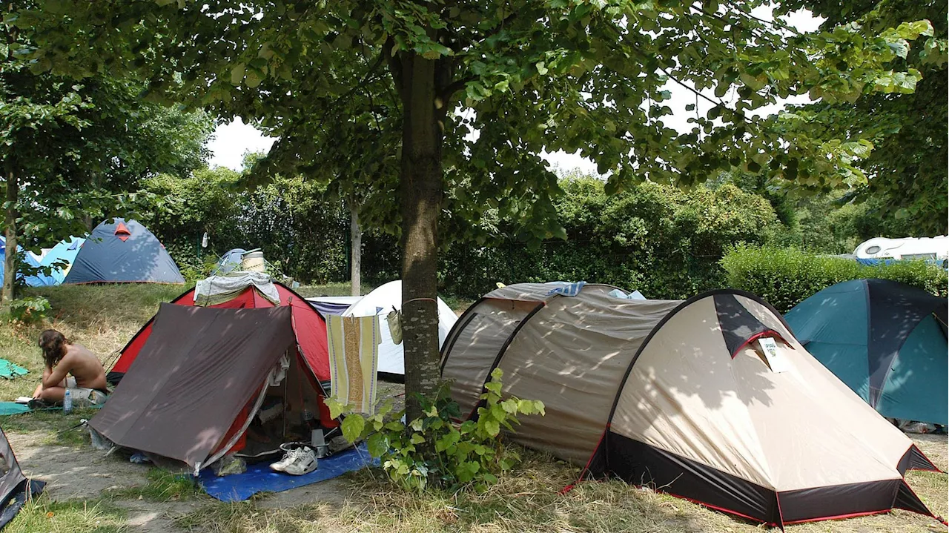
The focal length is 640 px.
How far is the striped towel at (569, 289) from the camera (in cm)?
566.4
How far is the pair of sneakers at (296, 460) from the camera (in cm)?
472.3
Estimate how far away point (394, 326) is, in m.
4.512
